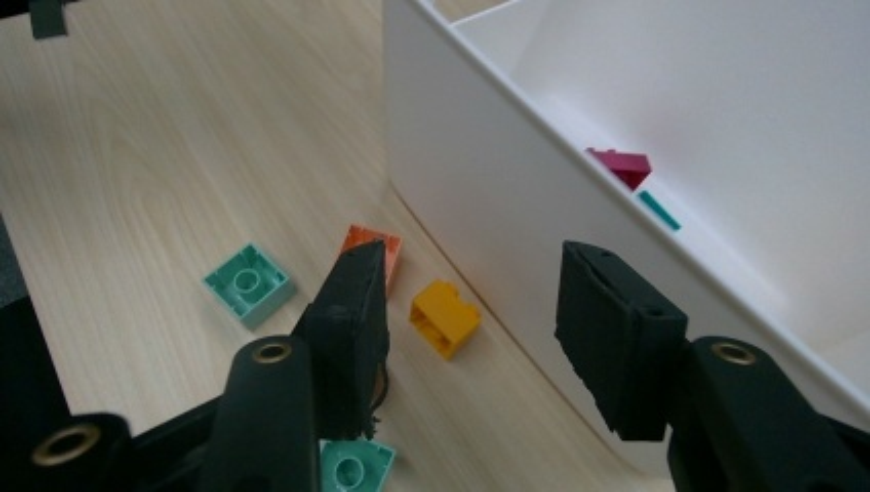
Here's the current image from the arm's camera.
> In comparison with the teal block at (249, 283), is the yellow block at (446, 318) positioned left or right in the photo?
right
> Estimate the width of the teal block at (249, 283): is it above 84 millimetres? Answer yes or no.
no
